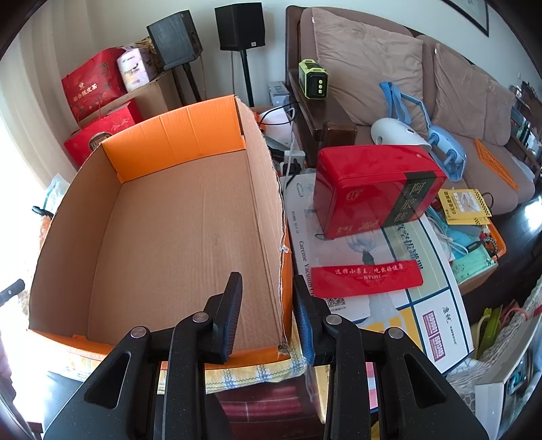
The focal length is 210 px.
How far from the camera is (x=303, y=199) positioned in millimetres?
358

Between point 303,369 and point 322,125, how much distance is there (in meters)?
0.42

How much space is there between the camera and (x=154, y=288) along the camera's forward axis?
190 millimetres

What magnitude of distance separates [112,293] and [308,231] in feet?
0.95

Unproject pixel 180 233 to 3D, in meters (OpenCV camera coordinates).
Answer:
(-0.099, 0.010, 0.227)

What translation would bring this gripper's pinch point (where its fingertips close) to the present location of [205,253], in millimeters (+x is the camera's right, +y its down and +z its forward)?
(-64, -7, 81)

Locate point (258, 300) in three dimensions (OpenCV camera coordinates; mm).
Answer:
(-7, 67, 177)

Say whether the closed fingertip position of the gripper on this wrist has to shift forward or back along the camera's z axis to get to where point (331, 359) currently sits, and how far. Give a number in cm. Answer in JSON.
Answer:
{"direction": "back", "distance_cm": 6.5}

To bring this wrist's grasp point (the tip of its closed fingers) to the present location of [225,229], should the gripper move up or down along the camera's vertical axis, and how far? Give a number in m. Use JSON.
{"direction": "up", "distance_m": 0.031}

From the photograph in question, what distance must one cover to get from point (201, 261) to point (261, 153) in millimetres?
121

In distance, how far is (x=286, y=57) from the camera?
752mm

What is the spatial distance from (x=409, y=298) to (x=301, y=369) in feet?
0.65

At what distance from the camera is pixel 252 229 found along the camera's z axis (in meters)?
0.22

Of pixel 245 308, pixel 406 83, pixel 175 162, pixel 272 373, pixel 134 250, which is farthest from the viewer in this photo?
pixel 406 83

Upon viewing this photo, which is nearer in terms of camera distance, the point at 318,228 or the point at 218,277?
the point at 218,277

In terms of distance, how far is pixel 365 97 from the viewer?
0.61m

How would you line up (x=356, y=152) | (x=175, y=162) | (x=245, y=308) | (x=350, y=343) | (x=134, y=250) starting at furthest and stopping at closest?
(x=175, y=162)
(x=356, y=152)
(x=134, y=250)
(x=245, y=308)
(x=350, y=343)

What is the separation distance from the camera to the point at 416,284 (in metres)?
0.24

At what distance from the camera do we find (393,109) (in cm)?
59.2

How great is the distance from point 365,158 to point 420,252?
0.19 m

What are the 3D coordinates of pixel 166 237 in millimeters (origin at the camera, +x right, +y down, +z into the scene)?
(-117, 14, 226)

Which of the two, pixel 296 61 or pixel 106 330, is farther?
pixel 296 61

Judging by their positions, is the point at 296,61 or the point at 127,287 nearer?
the point at 127,287

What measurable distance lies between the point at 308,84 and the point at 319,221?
367mm

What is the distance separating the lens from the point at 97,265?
209 mm

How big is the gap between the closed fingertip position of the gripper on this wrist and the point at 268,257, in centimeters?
6.0

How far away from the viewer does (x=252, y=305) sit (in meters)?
0.17
